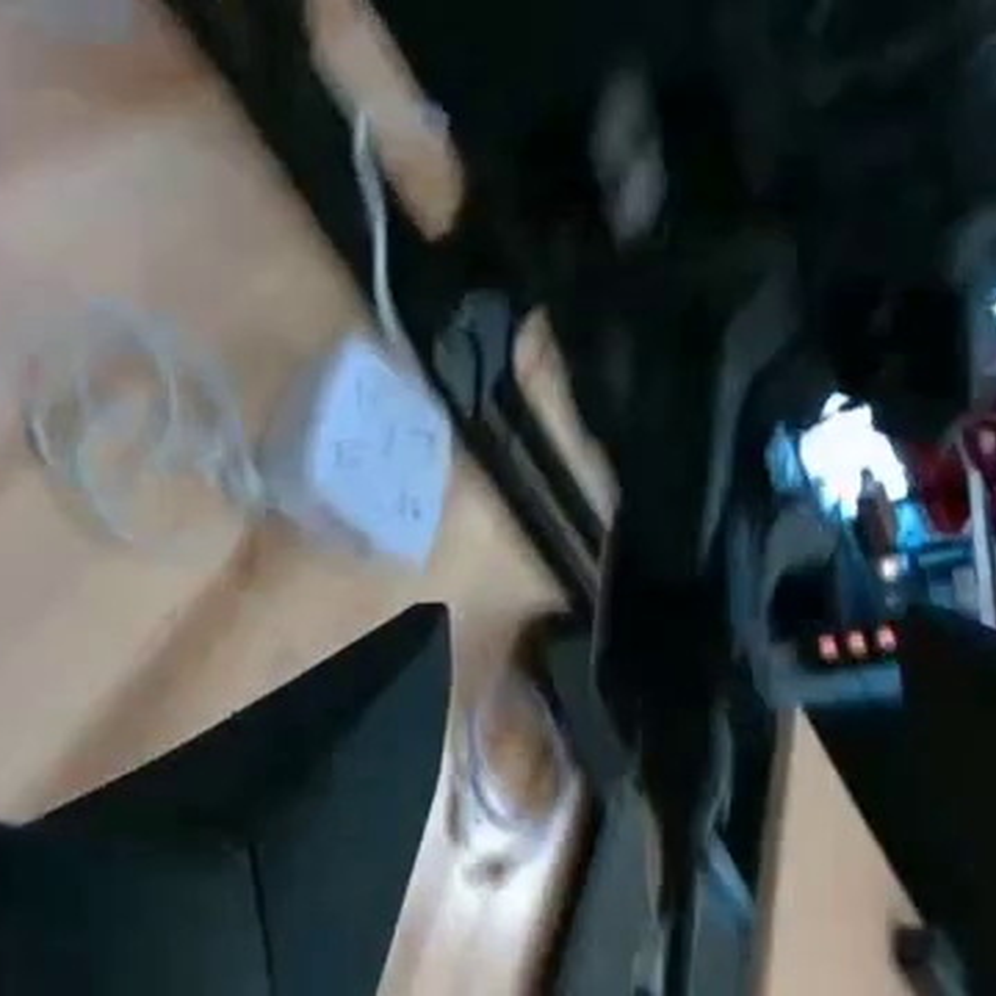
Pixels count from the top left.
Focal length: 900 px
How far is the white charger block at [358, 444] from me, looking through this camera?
47.9 cm
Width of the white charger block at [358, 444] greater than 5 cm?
Yes
